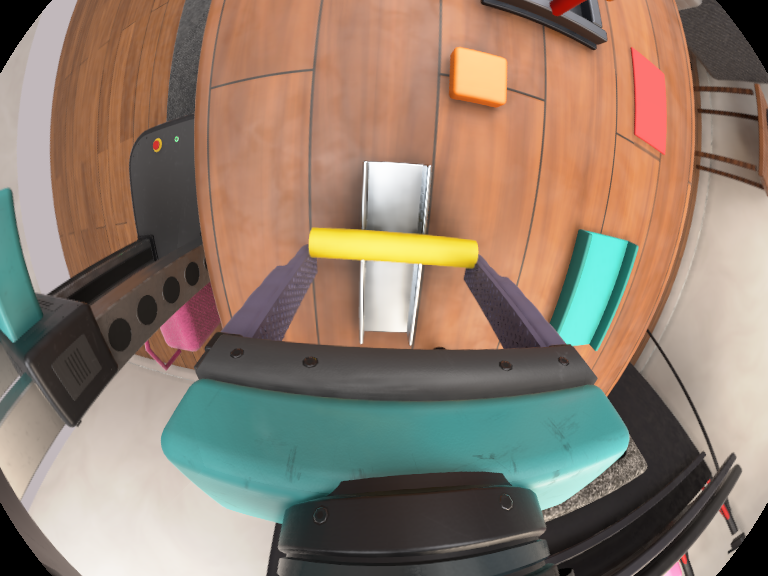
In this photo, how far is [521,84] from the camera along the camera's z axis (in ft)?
0.521

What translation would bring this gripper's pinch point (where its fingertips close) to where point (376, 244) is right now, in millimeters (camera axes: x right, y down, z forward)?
(-12, -9, -29)

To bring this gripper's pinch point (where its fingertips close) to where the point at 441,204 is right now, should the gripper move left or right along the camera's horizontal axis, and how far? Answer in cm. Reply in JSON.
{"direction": "right", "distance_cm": 4.1}

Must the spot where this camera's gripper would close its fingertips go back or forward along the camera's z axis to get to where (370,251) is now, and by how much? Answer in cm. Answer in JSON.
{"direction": "back", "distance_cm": 2.8}

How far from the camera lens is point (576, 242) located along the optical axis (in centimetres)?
22.0

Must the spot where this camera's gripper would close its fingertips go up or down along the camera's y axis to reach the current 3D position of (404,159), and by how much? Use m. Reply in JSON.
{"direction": "up", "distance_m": 0.082}

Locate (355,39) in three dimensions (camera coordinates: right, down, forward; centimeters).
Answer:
(-2.3, -19.9, 14.5)

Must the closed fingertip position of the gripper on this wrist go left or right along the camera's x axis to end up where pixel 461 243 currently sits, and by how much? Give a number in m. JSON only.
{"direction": "right", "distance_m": 0.049}

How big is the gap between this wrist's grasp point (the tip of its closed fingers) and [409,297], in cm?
5.0

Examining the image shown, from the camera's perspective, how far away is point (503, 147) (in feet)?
0.612

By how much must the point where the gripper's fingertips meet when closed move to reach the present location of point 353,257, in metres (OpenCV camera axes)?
(-0.028, -0.001, -0.023)

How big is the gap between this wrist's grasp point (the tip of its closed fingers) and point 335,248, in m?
0.050

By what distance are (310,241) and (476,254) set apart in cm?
11.8

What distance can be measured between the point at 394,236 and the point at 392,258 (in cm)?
1.5

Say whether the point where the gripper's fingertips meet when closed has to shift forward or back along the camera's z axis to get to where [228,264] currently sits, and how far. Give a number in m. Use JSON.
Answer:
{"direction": "forward", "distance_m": 0.023}

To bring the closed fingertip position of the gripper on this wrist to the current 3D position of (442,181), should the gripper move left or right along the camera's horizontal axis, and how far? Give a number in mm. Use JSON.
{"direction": "right", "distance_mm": 41}

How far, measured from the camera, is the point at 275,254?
227 millimetres

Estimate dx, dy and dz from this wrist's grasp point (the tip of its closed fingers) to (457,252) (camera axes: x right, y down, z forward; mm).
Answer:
(45, -5, -26)

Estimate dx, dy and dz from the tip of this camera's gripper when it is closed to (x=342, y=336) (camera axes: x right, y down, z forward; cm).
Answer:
(-4.9, 7.1, 6.1)

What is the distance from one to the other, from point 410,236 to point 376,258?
0.093 ft
